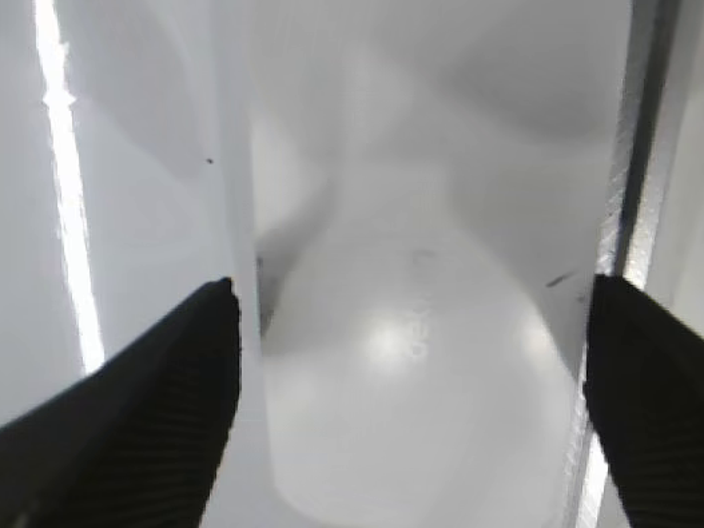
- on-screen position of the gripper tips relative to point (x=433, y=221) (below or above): below
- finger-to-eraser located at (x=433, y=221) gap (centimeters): 2.5
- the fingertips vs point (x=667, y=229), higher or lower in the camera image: lower
